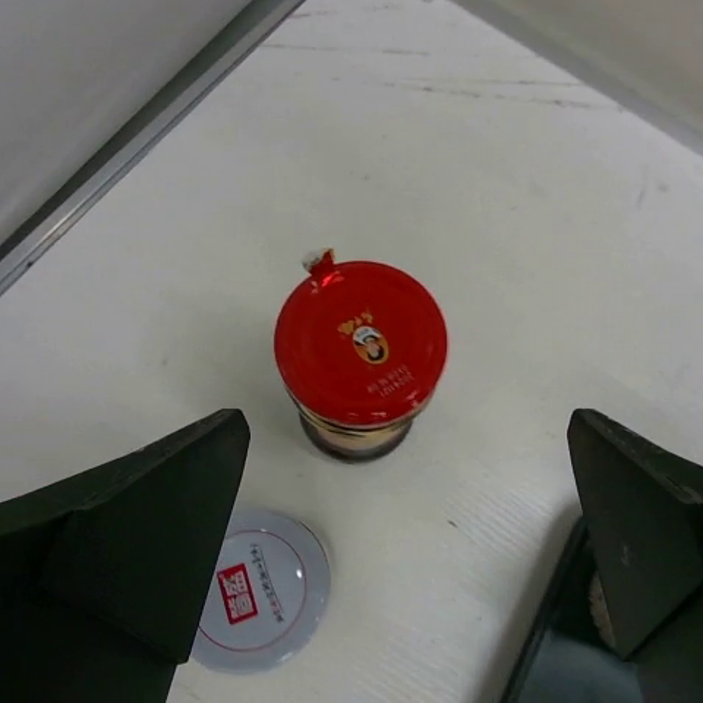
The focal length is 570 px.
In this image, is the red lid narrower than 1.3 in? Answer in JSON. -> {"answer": false}
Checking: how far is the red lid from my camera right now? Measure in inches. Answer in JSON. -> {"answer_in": 8.4}
